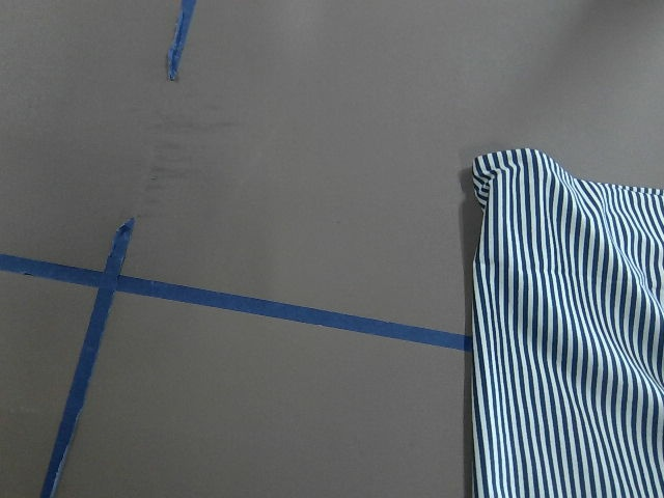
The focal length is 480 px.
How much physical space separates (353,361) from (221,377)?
0.266 ft

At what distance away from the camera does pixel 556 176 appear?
34.2 centimetres

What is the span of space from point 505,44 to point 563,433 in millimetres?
288

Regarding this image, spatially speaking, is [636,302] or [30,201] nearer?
[30,201]

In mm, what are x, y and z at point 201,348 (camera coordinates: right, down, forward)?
(-79, 59, 294)

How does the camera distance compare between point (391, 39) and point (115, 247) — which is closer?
point (115, 247)

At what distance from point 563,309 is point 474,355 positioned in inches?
2.77

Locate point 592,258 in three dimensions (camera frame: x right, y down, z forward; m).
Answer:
(0.180, 0.005, 0.333)

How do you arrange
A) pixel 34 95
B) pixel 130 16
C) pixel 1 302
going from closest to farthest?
pixel 1 302 < pixel 34 95 < pixel 130 16

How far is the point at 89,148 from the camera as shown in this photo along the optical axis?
314 mm

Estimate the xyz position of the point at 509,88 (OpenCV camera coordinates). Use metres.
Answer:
(0.136, -0.125, 0.369)

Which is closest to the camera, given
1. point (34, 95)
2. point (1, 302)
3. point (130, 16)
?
point (1, 302)

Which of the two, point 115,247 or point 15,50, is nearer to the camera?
point 115,247

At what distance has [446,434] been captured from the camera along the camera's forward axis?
301 millimetres

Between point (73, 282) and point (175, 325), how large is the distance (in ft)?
0.22

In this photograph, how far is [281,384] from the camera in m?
0.29

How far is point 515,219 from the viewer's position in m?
0.34

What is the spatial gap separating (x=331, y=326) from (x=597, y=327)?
0.18m

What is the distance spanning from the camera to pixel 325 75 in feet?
1.15

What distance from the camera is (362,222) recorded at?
1.073 feet

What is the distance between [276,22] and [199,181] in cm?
13.6

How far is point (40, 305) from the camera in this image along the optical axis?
28.7 centimetres

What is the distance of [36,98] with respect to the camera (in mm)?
318
